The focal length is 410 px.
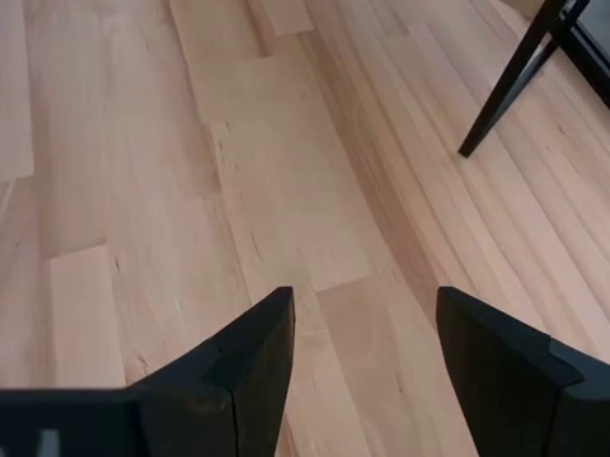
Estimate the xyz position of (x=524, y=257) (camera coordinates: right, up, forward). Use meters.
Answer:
(0.178, -0.023, 0.321)

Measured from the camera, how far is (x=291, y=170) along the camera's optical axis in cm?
35.2

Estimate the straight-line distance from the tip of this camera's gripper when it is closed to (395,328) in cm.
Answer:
20.0

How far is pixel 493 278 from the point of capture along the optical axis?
31.2 cm

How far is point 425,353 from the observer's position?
0.940 feet

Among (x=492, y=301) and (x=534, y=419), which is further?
(x=492, y=301)

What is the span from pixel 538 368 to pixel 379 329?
0.785 feet

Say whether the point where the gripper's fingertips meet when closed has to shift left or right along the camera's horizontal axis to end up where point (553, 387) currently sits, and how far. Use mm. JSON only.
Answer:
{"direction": "right", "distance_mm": 18}

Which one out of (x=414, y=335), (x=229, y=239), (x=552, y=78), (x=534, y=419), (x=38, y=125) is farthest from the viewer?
(x=552, y=78)

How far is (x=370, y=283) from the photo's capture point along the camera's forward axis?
309 mm

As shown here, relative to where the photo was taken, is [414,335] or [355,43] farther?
[355,43]

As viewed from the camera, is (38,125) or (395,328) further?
(38,125)

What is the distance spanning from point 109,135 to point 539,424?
38.2cm

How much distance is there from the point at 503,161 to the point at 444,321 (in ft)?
1.02

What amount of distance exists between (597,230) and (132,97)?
42.6 centimetres

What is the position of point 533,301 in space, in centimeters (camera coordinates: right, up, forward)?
(17.7, -5.7, 30.5)

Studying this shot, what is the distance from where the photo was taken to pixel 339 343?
28.9 cm

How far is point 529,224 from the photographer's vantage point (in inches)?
13.15

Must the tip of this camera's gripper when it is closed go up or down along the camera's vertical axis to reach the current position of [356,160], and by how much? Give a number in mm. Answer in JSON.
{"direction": "up", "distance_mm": 79}

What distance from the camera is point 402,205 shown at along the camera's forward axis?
34.0 centimetres

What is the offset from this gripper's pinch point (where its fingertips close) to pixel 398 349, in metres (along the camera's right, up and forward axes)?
(0.049, -0.067, 0.180)

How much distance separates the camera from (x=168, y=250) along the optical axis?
319 millimetres

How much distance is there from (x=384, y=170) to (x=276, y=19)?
0.696ft

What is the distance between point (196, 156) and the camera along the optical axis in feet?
1.17

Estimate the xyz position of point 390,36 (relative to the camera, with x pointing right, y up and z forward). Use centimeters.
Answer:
(9.1, 20.3, 42.9)

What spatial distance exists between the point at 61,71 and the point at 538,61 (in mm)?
474

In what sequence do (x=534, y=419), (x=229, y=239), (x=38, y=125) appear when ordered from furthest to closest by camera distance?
(x=38, y=125) > (x=229, y=239) > (x=534, y=419)
